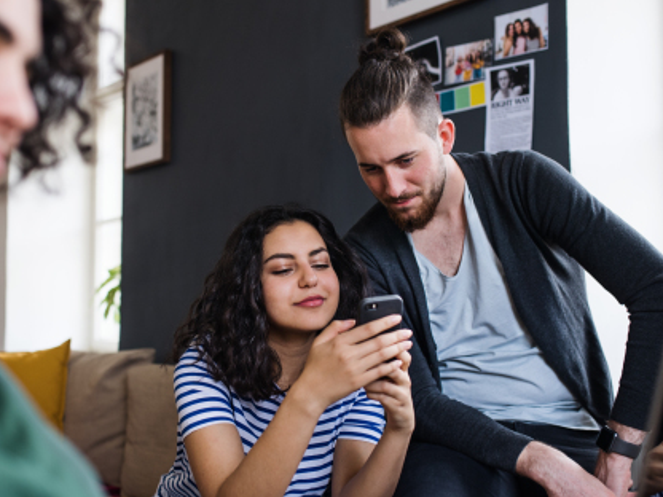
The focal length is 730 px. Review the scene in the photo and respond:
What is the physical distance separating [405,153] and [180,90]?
1904 mm

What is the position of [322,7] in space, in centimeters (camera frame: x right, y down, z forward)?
(-3, -85, 258)

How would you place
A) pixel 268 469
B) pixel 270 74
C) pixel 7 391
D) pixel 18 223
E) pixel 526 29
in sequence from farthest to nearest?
pixel 18 223 > pixel 270 74 > pixel 526 29 > pixel 268 469 > pixel 7 391

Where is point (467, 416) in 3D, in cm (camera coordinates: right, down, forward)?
(28, 34, 150)

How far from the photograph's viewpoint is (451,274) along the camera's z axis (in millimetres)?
1755

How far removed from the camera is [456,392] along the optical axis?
1679 mm

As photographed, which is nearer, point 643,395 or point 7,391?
point 7,391

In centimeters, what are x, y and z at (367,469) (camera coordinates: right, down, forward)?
(7, 42, 140)

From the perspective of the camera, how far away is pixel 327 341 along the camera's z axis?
1.33 m

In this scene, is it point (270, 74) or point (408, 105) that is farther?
point (270, 74)

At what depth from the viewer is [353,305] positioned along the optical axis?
5.38ft

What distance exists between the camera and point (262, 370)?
1495 millimetres

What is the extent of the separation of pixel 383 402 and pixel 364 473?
16 cm

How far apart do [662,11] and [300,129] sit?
1193mm

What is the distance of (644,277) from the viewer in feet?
5.09

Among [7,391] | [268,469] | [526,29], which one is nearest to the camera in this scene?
[7,391]

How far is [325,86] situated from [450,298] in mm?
1124

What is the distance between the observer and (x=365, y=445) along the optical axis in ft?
5.03

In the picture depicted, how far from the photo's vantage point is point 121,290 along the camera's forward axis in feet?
11.7

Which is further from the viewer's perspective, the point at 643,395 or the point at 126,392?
the point at 126,392

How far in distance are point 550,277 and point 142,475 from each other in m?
1.77

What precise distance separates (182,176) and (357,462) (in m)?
2.02

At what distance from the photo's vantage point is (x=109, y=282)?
426cm
